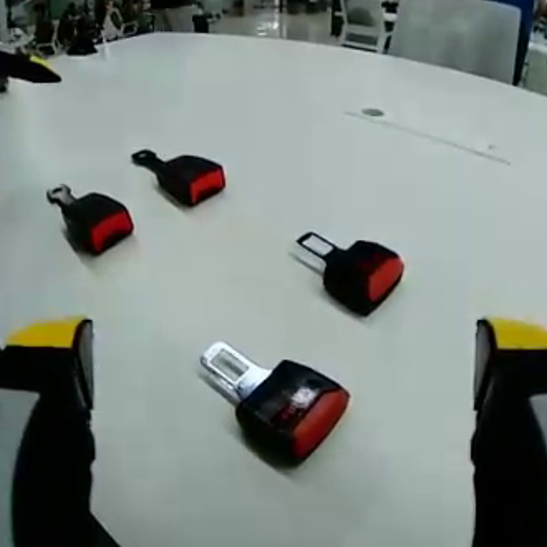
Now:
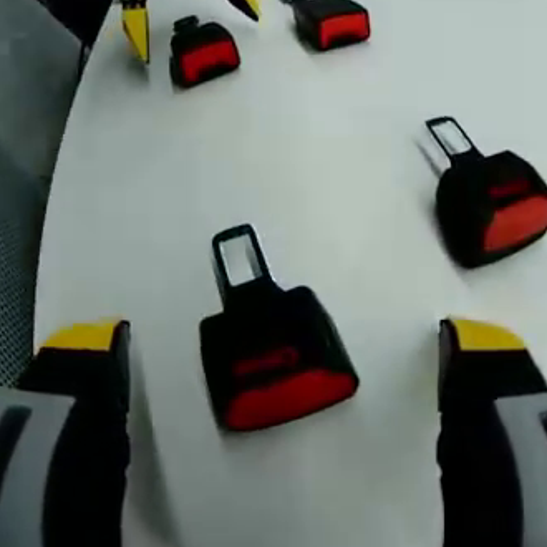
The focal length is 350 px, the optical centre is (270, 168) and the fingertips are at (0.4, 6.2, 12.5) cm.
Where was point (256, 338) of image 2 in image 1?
[278, 396]
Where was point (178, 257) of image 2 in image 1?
[174, 386]
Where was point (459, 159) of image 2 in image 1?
[329, 257]
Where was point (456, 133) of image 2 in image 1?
[320, 242]
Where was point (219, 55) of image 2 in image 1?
[118, 224]
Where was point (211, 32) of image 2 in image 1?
[99, 203]
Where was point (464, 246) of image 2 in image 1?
[358, 303]
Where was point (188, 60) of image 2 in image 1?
[95, 232]
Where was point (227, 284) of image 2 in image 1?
[229, 383]
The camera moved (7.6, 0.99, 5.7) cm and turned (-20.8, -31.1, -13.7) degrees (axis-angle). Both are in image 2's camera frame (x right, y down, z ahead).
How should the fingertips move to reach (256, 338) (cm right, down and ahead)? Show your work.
Same point in image 1: (278, 396)
Lens distortion: too large to triangulate
Estimated depth ≈ 10.6 cm
Right of the camera ≈ -0.5 cm
Down from the camera ≈ 5.6 cm
Offset = (right, down, depth) - fingertips = (-0.5, 5.6, 10.6) - (0.4, 6.2, 12.5) = (-0.9, -0.6, -1.9) cm
Between the fingers? yes
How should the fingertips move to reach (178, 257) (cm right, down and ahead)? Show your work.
Same point in image 1: (174, 386)
Lens distortion: too large to triangulate
Estimated depth ≈ 16.6 cm
Right of the camera ≈ -4.6 cm
Down from the camera ≈ 4.5 cm
Offset = (right, down, depth) - fingertips = (-4.6, 4.5, 16.6) - (0.4, 6.2, 12.5) = (-5.0, -1.7, 4.1) cm
Between the fingers? no
